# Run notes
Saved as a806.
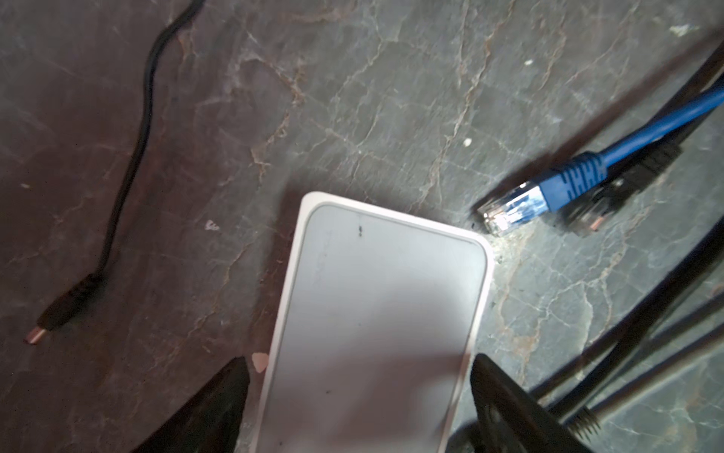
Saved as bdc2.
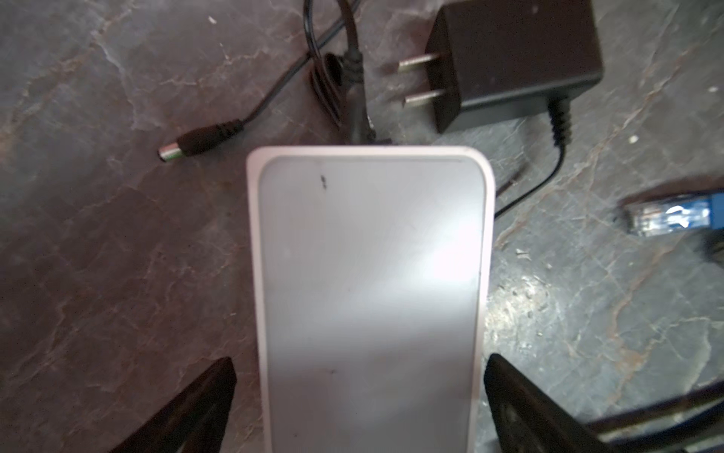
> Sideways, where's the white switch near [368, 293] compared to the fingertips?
Right by 0.3 centimeters
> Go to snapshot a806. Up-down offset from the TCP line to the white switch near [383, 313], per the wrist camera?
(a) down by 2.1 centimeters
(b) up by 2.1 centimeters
b
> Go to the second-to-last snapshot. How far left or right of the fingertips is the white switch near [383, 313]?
Right by 1.0 centimeters
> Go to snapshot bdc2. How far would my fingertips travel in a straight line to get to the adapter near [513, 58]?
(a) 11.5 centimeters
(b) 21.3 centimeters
a
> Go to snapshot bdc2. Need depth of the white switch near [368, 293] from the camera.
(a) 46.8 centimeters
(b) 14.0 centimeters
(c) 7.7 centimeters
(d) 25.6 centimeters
c
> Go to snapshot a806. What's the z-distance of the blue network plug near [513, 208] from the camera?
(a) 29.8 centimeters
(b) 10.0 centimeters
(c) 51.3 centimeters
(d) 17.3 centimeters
b
